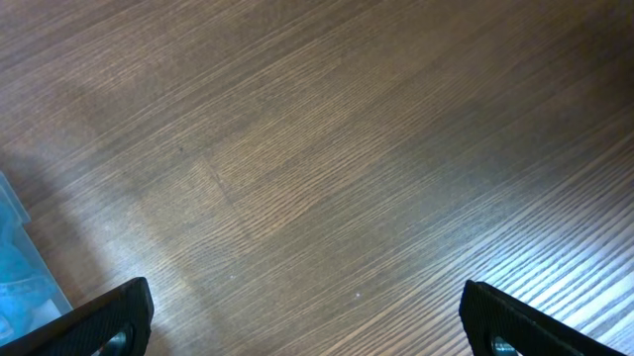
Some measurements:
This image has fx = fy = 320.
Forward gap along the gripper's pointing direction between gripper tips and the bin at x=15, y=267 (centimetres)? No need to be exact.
14 centimetres.
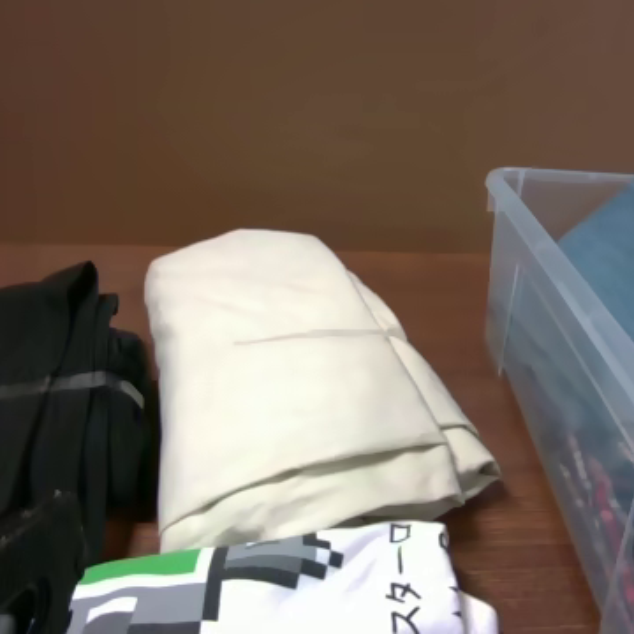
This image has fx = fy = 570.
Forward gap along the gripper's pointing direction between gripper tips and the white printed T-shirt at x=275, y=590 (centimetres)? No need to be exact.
9 centimetres.
